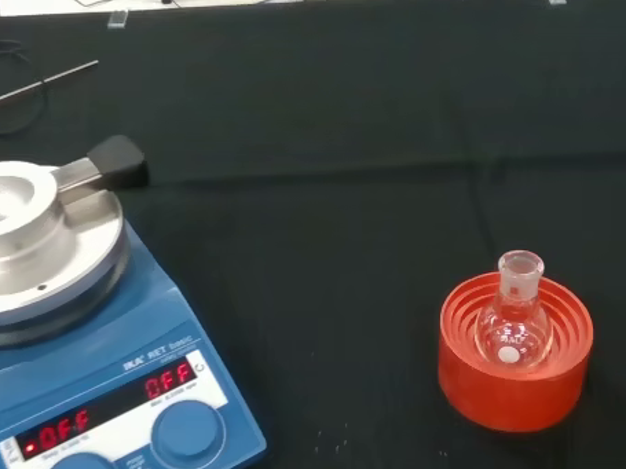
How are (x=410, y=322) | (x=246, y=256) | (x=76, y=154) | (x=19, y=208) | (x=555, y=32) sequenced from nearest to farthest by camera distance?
(x=19, y=208) → (x=410, y=322) → (x=246, y=256) → (x=76, y=154) → (x=555, y=32)

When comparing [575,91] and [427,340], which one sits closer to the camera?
[427,340]

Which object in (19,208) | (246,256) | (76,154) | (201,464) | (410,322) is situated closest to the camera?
(201,464)

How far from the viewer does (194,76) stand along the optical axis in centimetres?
86.8

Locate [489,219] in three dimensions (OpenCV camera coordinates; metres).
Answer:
(0.143, -0.012, 0.674)

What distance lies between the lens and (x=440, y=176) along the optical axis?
0.72 meters

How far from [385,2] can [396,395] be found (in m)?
0.57

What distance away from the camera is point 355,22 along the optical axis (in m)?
0.94

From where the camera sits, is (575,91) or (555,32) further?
(555,32)

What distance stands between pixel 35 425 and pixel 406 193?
0.35m

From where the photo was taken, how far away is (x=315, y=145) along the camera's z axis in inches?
30.17

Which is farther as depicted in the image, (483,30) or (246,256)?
(483,30)

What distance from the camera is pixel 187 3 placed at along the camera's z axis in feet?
9.02

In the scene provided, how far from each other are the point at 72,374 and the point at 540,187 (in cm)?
40.5

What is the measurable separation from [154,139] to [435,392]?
14.97 inches

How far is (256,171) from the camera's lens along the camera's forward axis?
2.429 feet

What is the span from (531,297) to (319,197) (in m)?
0.25

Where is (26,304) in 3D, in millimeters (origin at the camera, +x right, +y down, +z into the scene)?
(-164, 41, 497)

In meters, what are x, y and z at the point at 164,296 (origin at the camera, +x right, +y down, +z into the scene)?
(-0.094, 0.040, 0.541)

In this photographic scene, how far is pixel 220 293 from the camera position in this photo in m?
0.63

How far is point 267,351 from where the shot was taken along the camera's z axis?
580 millimetres

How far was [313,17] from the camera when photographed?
0.96 metres

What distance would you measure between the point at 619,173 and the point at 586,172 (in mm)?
28
